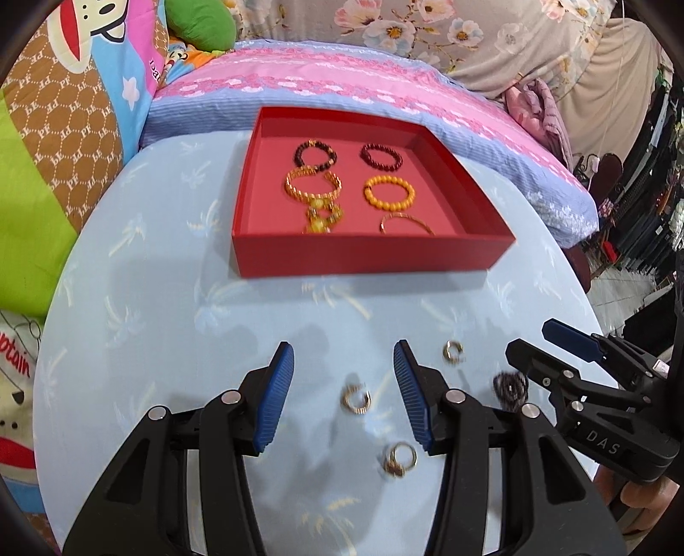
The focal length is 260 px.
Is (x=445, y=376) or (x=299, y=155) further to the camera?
(x=299, y=155)

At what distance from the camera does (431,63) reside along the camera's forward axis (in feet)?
2.783

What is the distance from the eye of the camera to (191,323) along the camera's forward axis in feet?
0.527

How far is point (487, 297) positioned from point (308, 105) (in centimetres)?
36.9

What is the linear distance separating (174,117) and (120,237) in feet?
0.882

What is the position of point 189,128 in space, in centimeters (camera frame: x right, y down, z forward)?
(-25.4, -24.7, 33.1)

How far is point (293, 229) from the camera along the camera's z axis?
8.82 inches

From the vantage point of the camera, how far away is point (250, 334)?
0.167 m

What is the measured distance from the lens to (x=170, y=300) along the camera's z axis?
0.166 m

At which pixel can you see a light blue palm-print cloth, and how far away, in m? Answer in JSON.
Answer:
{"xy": [170, 299], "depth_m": 0.167}

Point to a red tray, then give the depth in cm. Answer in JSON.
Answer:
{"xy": [364, 255], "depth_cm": 18.7}

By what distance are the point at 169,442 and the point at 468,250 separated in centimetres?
23.1

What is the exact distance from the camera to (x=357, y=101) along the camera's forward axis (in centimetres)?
38.2

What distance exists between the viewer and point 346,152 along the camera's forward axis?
0.323 m

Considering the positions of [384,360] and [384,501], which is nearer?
[384,501]

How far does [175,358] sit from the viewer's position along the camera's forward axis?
14.4 cm

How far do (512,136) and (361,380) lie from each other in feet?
2.709

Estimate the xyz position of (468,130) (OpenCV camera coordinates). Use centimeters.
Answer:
(26.5, -31.0, 44.5)

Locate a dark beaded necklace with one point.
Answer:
(509,387)

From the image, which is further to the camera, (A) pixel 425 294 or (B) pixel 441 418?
(A) pixel 425 294
